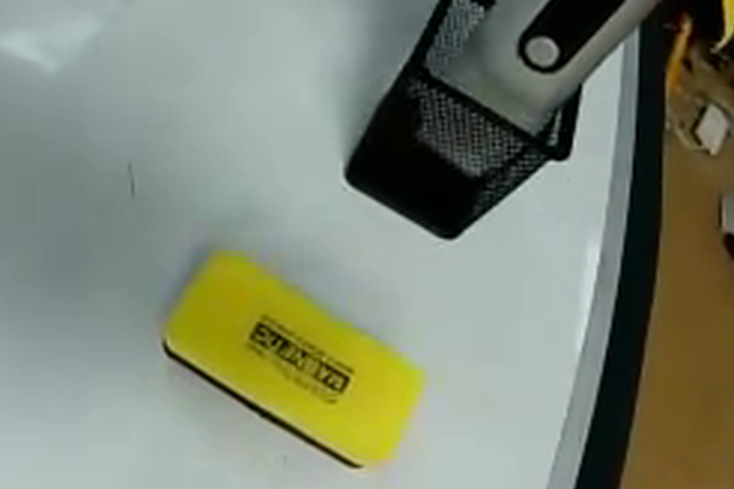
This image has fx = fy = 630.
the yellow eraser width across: 48 mm
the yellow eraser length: 110 mm
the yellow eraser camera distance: 258 mm
